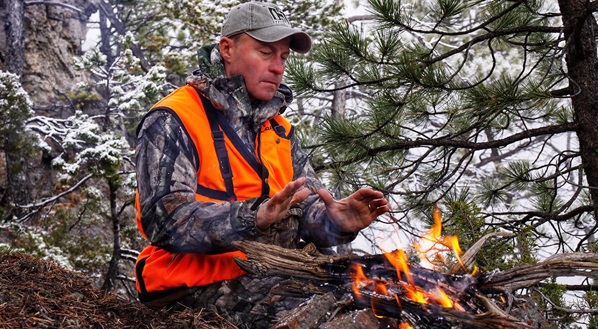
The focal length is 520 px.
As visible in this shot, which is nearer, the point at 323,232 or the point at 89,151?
the point at 323,232

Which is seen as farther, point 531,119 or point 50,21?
point 50,21

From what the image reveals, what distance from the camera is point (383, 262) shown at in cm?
264

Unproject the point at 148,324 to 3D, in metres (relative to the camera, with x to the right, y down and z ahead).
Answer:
(-0.80, 0.85, 2.76)

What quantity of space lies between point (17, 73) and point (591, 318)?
10062 millimetres

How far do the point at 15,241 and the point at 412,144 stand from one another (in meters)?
6.05

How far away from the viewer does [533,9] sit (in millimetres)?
4289

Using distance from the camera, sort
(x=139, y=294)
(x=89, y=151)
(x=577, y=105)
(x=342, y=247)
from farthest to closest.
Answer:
1. (x=342, y=247)
2. (x=89, y=151)
3. (x=577, y=105)
4. (x=139, y=294)

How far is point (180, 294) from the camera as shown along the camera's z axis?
2.96 m

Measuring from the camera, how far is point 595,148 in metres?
3.92

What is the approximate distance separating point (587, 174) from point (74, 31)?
12332 mm

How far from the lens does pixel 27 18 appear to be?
11.5 meters

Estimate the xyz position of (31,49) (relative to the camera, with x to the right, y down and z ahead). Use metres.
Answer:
(-5.91, -2.54, 11.48)

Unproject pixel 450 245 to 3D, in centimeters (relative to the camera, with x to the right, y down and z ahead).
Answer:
(85, 45, 291)

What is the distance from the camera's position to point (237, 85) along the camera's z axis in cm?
325

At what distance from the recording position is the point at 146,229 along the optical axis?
284cm

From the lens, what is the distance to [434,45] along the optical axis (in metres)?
4.22

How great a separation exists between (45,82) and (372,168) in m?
9.12

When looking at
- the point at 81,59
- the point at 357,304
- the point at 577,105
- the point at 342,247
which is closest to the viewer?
the point at 357,304

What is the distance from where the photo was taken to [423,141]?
4.37 m

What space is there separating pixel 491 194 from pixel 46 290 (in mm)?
3898

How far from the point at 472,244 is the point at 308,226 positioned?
107cm

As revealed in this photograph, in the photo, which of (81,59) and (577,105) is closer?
(577,105)
